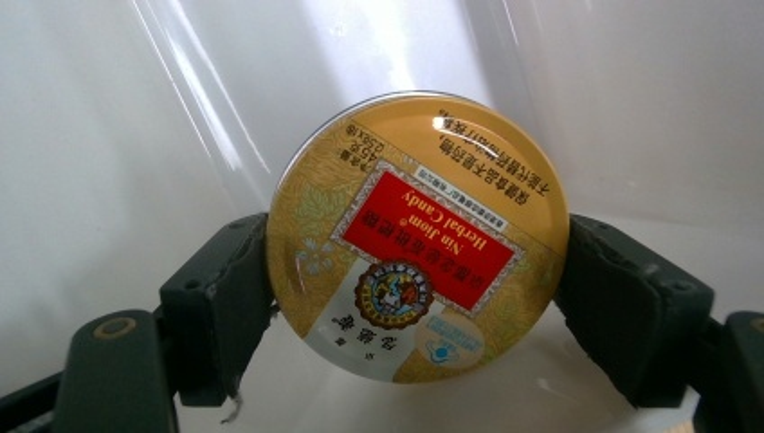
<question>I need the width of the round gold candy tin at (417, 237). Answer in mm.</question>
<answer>61 mm</answer>
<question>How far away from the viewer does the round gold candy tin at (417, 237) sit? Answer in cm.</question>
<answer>7.7 cm</answer>
